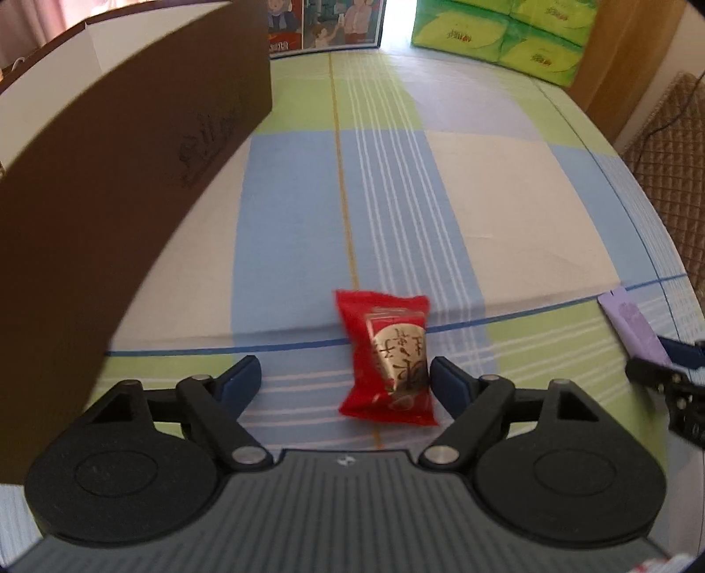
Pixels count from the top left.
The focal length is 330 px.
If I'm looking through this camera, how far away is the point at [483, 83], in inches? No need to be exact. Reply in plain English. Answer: The point at [483, 83] appears at a camera distance of 13 in.
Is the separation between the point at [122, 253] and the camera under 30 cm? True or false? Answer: true
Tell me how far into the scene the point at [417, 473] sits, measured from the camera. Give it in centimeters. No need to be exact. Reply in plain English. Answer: The estimated depth of the point at [417, 473] from the camera is 5 cm.
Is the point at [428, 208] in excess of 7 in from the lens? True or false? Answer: true
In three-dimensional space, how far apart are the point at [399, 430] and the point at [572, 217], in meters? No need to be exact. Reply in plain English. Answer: The distance separating the point at [399, 430] and the point at [572, 217] is roughly 0.23 m.
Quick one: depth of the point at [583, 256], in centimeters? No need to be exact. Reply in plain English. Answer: From the lens, the point at [583, 256] is about 22 cm away.
